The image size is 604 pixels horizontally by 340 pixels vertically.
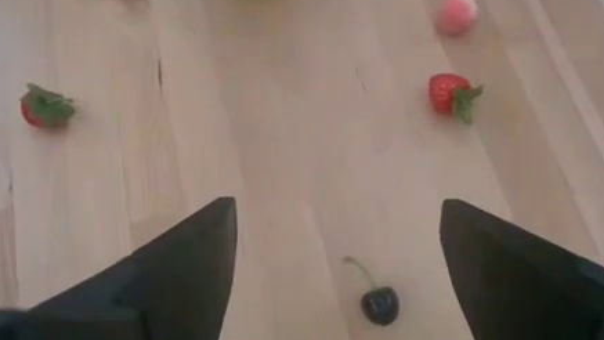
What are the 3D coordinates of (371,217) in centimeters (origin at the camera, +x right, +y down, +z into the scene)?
(5.2, 3.5, 33.8)

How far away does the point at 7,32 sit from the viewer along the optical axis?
1.369 ft

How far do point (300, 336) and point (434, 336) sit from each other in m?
0.092

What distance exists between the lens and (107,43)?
40.3 cm

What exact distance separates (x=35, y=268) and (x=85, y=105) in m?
0.139

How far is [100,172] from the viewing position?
369mm

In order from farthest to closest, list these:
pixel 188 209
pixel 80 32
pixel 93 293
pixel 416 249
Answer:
pixel 80 32, pixel 188 209, pixel 416 249, pixel 93 293

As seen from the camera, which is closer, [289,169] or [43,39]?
[289,169]

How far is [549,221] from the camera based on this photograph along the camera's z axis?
12.86 inches

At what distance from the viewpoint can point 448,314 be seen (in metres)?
0.314

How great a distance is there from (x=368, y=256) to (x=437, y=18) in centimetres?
20.8

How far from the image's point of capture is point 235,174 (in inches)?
14.09

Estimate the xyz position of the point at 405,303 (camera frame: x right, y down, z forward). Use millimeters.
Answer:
(73, 93, 319)

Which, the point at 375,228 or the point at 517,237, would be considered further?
the point at 375,228

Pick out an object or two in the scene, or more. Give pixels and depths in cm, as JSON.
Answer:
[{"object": "red strawberry", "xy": [451, 94], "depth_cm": 33.6}, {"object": "dark cherry", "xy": [378, 304], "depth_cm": 31.0}, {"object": "pink round fruit", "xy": [456, 11], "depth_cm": 35.9}]

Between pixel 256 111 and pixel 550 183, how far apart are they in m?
0.234

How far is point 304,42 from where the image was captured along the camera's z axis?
386mm

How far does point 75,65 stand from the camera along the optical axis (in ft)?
1.311
